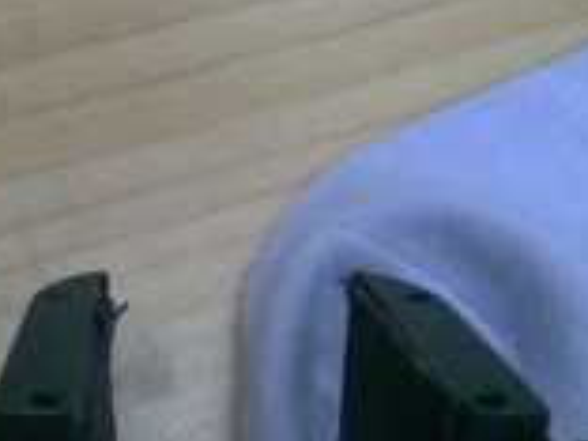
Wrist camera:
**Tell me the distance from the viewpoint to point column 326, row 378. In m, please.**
0.110 m.

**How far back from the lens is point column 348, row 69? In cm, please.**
Somewhere near 15.0 cm.

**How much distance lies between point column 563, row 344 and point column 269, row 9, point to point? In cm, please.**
Close to 7.6 cm.

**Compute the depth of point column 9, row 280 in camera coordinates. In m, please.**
The depth is 0.117 m.

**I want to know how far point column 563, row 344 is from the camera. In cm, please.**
Approximately 12.3 cm.

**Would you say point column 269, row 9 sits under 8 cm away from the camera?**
no

